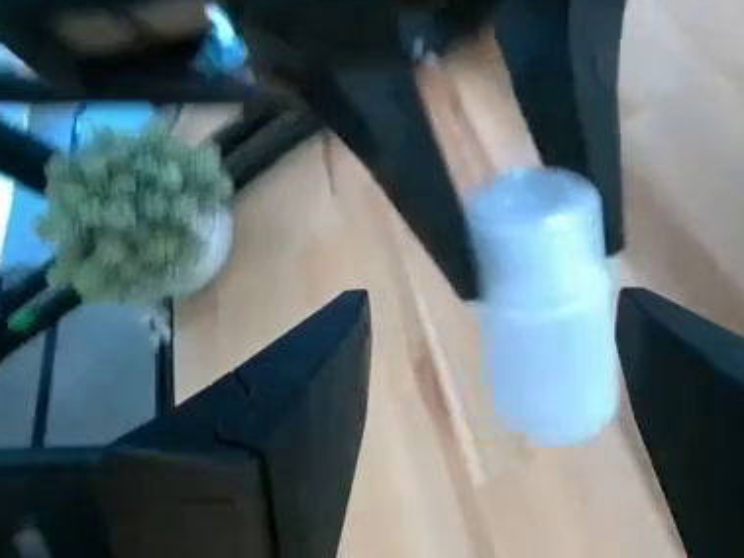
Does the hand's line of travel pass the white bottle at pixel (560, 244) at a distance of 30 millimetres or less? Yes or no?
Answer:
Yes
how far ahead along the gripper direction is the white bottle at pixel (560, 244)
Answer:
Roughly 2.4 centimetres.
